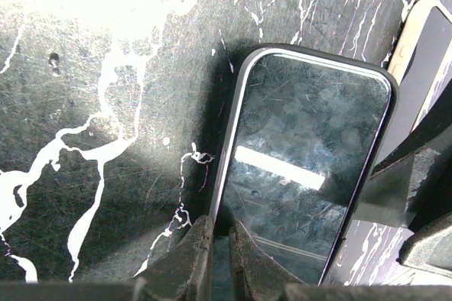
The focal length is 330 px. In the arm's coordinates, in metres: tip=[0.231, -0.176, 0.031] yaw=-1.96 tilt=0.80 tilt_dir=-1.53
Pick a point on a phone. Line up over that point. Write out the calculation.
Phone: pixel (313, 101)
Where the gripper would land: (219, 225)
Gap right in the picture ≈ 0.040 m
Gap up in the picture ≈ 0.052 m
Picture right, in the arm's axes = (cos(yaw), sin(yaw)) = (cos(-1.96), sin(-1.96)) = (-0.379, -0.925)
Picture up, in the arm's axes = (-sin(yaw), cos(yaw)) = (0.925, -0.379)
Move = gap right * picture right + gap up * picture up = 0.040 * (-0.379, -0.925) + 0.052 * (0.925, -0.379) = (0.033, -0.057) m
Target = tip + move = (0.231, -0.176) + (0.033, -0.057) = (0.264, -0.233) m
Length of the move = sqrt(0.033^2 + (-0.057)^2) = 0.066 m
Already lined up (within 0.02 m)? 0.066 >= 0.02, so no
